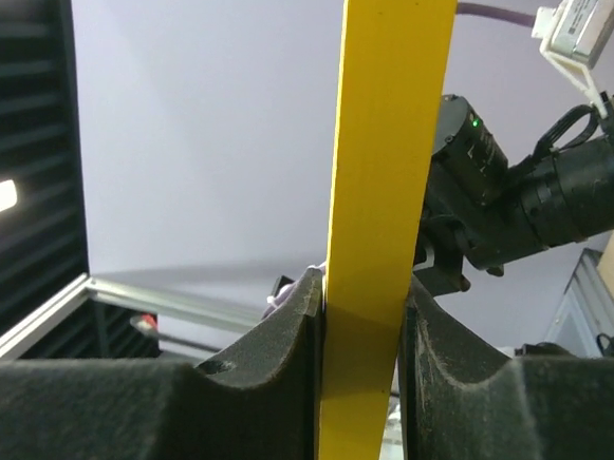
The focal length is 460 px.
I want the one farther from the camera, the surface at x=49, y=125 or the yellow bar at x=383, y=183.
the surface at x=49, y=125
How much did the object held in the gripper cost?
Can't tell from the photo.
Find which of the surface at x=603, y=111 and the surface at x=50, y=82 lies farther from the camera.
the surface at x=50, y=82
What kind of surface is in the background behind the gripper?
A plain, pale grey surface.
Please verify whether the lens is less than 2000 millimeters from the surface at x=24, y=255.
no
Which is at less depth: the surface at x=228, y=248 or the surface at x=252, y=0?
the surface at x=252, y=0
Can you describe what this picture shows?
Black gripper fingers hold a long, flat-sided yellow bar in front of a pale grey surface, with black jointed equipment that looks like part of a robot arm behind it.
